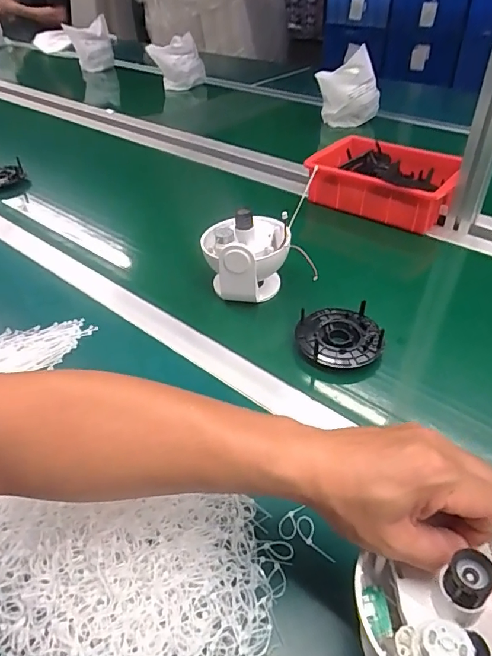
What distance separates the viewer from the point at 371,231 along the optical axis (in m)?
0.81

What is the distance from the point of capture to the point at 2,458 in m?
0.28

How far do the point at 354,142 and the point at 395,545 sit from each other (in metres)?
0.80

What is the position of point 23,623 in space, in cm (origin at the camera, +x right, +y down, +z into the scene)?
(-15.6, 20.7, 32.2)

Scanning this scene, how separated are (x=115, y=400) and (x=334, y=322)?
1.111 feet

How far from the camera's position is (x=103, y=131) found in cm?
126.6

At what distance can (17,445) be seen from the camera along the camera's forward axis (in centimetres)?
27.3

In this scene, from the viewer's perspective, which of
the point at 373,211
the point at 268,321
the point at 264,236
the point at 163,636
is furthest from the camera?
the point at 268,321

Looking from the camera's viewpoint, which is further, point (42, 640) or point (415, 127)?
point (415, 127)

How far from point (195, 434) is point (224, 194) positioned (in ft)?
2.94

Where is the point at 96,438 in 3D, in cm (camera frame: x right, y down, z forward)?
(-9.2, 6.7, 28.2)

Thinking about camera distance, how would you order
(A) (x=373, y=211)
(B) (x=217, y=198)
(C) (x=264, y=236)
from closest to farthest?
1. (C) (x=264, y=236)
2. (A) (x=373, y=211)
3. (B) (x=217, y=198)

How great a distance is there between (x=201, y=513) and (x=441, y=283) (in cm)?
63.7

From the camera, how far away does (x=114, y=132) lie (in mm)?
1237

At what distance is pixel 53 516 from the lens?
1.206 feet

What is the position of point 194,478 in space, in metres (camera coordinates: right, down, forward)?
(-0.033, 0.097, 0.296)

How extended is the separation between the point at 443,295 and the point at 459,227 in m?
0.13

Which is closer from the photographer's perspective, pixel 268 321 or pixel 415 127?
pixel 268 321

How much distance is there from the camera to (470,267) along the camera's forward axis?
0.79 meters

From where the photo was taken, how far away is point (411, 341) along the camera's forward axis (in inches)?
35.50

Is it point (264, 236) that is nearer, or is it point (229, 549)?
point (229, 549)

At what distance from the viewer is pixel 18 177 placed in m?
0.96

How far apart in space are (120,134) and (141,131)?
7.5cm
